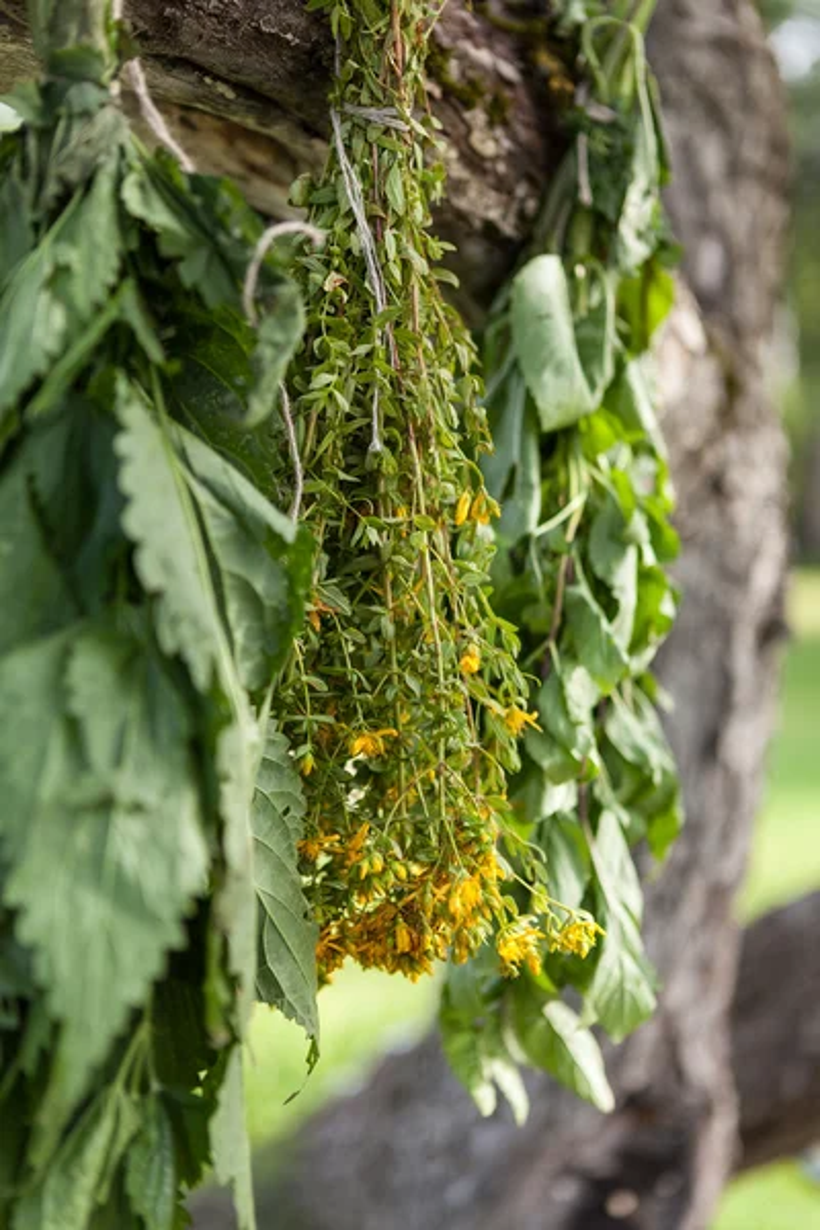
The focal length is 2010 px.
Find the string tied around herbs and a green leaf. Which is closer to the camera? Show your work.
String tied around herbs: pixel (253, 320), depth ≈ 56.8 cm
Green leaf: pixel (281, 892), depth ≈ 64.7 cm
Depths: 56.8 < 64.7
Closer: string tied around herbs
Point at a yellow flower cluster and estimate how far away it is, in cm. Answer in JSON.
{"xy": [402, 900], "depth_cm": 64.6}
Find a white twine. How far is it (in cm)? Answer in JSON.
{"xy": [367, 259], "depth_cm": 67.4}
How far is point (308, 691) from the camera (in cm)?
65.2
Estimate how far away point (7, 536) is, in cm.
55.2
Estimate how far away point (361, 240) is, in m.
0.675
